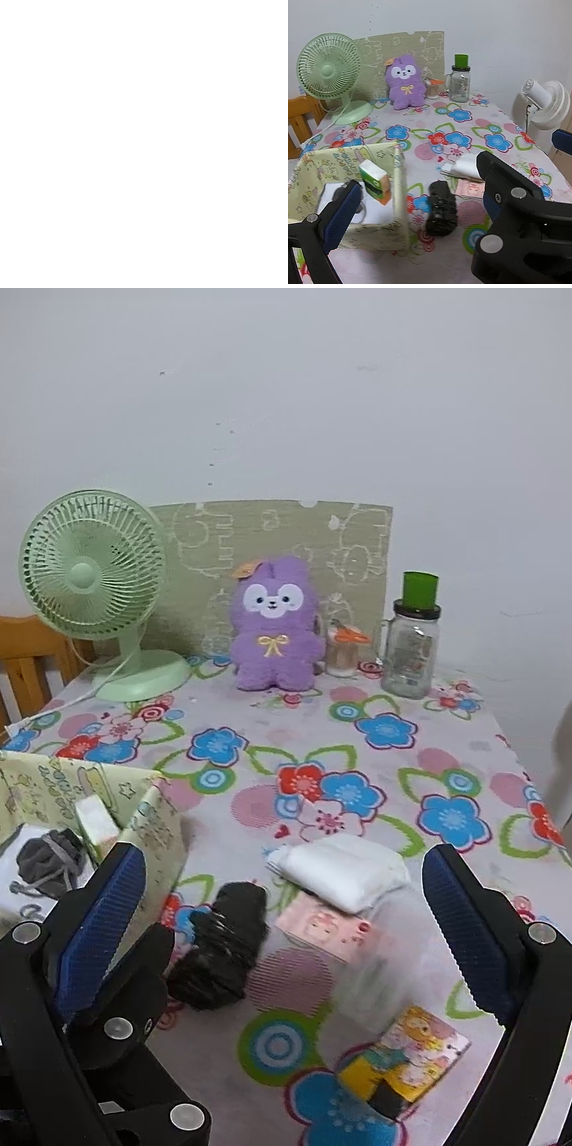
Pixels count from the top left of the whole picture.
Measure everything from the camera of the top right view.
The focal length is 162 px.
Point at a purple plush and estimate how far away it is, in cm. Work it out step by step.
Pixel: (405, 82)
Opposite edges: (387, 85), (422, 78)
Size in pixels = √((422 − 387)² + (85 − 78)²) = 36 px
Real size ≈ 13.4 cm
Distance = focal length × real size / size in pixels = 162 × 13.4 / 36 = 60.3 cm
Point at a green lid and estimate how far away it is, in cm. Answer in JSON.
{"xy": [461, 61], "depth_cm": 53.1}
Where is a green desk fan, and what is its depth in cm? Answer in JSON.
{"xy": [330, 75], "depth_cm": 38.9}
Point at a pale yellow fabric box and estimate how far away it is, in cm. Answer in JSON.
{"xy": [335, 164], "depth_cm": 27.9}
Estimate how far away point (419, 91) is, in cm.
58.3
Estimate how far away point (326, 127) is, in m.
0.53
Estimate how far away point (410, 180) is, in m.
0.33
